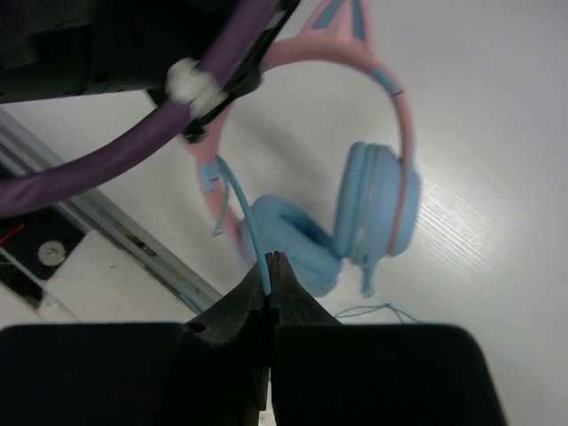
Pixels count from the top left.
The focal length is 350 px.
**Checking: how far is point [496, 375] from my camera right now, in centimeters?**
37.3

**Tell me how far into the scene point [160, 75] sits, measured from the camera. (in centimeters)**
15.3

**Answer this for the image: point [519, 373] closer to the camera than point [263, 199]? (yes/no)**
no

**How far does the camera sit from point [385, 308], in centimeters?**
38.3

**how far between point [385, 308] and point [496, 375]
(in centimeters)**
13.8

**please estimate depth for point [507, 256]
(in centimeters)**
38.3

